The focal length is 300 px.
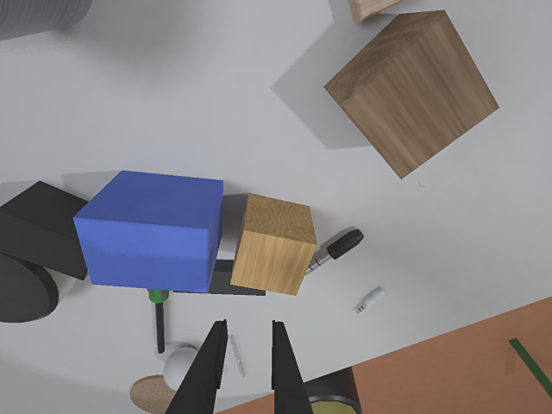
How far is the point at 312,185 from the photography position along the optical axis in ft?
0.694

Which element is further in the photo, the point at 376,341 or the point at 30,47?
the point at 376,341

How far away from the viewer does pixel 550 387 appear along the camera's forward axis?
148.3 centimetres

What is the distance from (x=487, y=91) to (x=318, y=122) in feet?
0.288

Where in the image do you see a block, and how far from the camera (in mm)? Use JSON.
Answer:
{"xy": [273, 245], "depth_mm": 181}

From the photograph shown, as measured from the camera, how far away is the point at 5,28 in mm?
108

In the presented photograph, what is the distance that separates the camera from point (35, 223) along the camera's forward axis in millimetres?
180

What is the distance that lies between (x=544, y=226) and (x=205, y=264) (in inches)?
10.14

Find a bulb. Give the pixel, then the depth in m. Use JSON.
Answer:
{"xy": [178, 366], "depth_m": 0.278}

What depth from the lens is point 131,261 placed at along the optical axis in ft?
0.551

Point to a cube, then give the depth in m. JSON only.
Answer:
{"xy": [413, 90], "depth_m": 0.130}

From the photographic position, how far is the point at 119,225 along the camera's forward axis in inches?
6.10

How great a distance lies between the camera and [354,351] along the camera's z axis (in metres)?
0.314

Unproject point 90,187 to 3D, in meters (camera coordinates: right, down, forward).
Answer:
(-0.131, -0.014, 0.210)

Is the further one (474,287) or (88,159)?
(474,287)

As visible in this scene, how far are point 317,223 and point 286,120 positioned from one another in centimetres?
8.3

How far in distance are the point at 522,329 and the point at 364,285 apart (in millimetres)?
2015

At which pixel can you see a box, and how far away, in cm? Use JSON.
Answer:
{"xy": [153, 232], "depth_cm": 15.8}

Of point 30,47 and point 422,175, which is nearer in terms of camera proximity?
point 30,47

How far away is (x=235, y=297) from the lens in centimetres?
27.0

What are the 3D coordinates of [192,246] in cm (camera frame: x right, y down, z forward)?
(-4.5, 2.1, 16.3)

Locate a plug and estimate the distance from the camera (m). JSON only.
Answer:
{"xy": [337, 249], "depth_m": 0.228}
